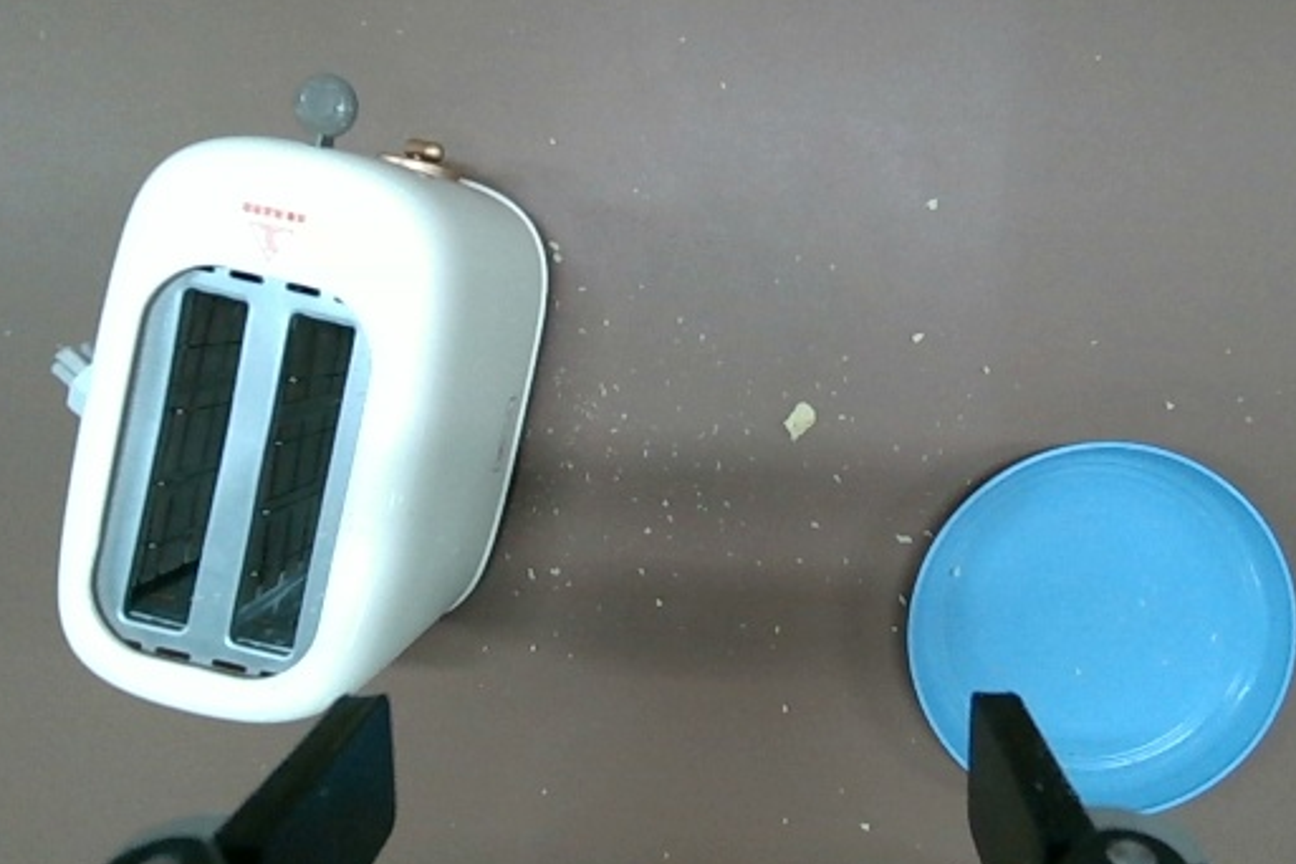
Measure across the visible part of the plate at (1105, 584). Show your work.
Physical size ≈ 19.5 cm
Edges: (925, 561), (1288, 680)
Apparent size = √((1288 - 925)² + (680 - 561)²) = 382 px
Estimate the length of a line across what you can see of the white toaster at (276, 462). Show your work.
Physical size ≈ 21.5 cm
Edges: (228, 716), (336, 150)
Apparent size = √((336 - 228)² + (716 - 150)²) = 576 px
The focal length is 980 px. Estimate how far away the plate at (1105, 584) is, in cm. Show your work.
Depth = focal length · physical size / apparent size = 980 · 19.5 / 382 = 50.0 cm
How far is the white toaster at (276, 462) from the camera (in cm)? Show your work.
Depth = focal length · physical size / apparent size = 980 · 21.5 / 576 = 36.6 cm
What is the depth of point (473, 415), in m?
0.417
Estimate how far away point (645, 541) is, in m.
0.522
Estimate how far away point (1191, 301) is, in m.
0.507
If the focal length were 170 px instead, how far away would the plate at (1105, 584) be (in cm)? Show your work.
Depth = focal length · physical size / apparent size = 170 · 19.5 / 382 = 8.7 cm
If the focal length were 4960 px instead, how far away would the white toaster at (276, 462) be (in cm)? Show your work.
Depth = focal length · physical size / apparent size = 4960 · 21.5 / 576 = 185.1 cm
